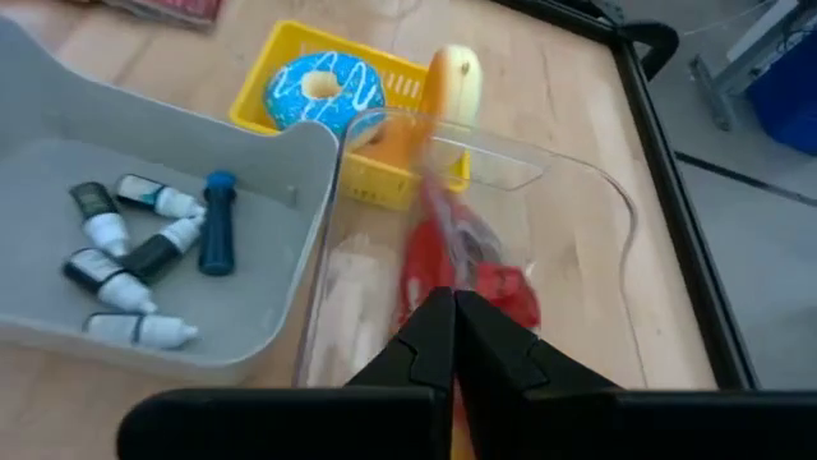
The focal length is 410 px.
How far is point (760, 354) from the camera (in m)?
1.561
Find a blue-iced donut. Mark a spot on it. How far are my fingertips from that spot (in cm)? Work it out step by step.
Where the fingertips would meet: pixel (450, 302), depth ≈ 10.9 cm
Blue-iced donut: pixel (319, 84), depth ≈ 27.6 cm
Forward = object depth - fingertip depth = 27.6 - 10.9 = 16.7 cm
Right of the fingertips ≈ -7.1 cm
Down from the fingertips ≈ -11.7 cm
Total distance = sqrt(forward^2 + right^2 + down^2) = sqrt(16.7^2 + (-7.1)^2 + (-11.7)^2) = 21.6 cm
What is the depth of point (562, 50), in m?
0.515
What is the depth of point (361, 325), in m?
0.256
